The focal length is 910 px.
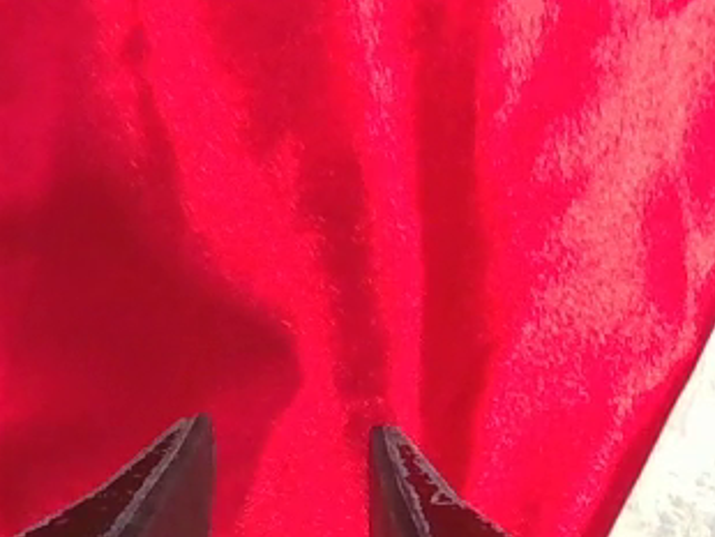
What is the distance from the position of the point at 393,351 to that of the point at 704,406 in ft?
0.29

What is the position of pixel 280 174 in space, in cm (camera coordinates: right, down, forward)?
(-1.4, -1.7, 16.5)

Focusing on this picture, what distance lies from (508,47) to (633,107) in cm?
3.5

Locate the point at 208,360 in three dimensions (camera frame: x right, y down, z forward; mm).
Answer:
(-28, 17, 167)

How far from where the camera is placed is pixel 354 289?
17.4 centimetres

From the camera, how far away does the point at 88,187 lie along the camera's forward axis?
153mm

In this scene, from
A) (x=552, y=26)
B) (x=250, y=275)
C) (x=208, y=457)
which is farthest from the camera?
(x=552, y=26)

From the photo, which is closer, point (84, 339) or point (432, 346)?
point (84, 339)

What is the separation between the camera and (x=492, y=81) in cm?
18.1

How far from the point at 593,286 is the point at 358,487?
68 millimetres

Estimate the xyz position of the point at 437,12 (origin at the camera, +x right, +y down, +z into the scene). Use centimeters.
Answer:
(1.5, -4.8, 17.4)

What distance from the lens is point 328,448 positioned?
0.584ft

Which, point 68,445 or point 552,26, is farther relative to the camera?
point 552,26

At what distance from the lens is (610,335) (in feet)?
0.67

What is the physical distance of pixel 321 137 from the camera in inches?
6.54

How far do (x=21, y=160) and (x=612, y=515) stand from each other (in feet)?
0.50

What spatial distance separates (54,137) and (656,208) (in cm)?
12.9

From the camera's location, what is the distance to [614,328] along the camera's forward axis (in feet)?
0.67

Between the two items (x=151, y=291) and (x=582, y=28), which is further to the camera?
(x=582, y=28)

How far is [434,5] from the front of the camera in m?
0.17

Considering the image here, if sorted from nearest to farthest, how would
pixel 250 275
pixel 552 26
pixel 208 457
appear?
pixel 208 457 < pixel 250 275 < pixel 552 26

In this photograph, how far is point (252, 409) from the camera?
0.17 m

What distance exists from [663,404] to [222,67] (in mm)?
130
